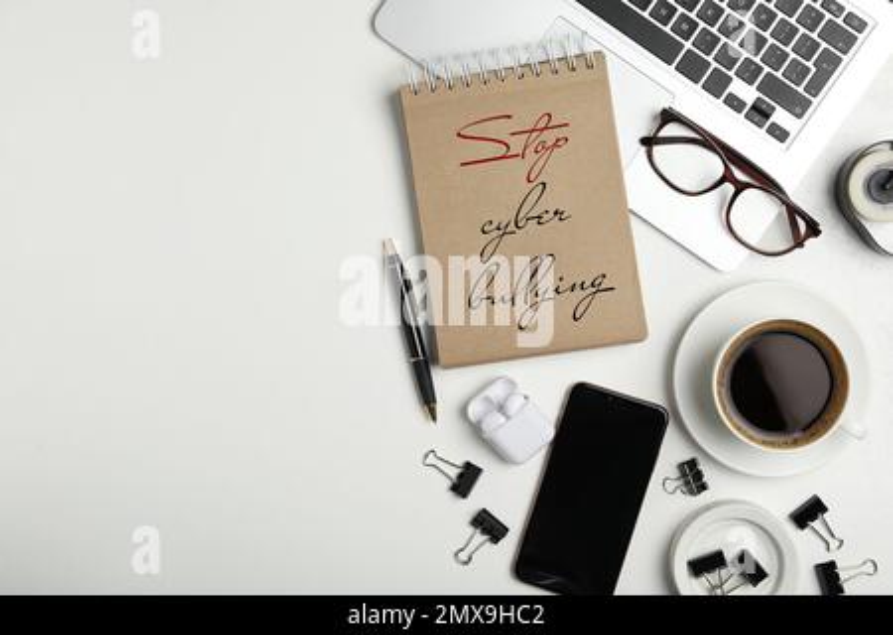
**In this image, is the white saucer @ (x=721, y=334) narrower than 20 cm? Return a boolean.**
True

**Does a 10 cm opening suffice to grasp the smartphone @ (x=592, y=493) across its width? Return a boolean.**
True

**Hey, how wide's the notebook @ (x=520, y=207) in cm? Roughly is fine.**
About 15 cm

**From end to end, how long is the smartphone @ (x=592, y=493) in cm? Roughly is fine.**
About 16 cm

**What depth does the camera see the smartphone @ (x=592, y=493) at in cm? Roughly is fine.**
About 98 cm

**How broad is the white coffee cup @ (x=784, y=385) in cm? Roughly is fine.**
About 10 cm

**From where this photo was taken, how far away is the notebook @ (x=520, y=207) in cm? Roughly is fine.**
About 97 cm

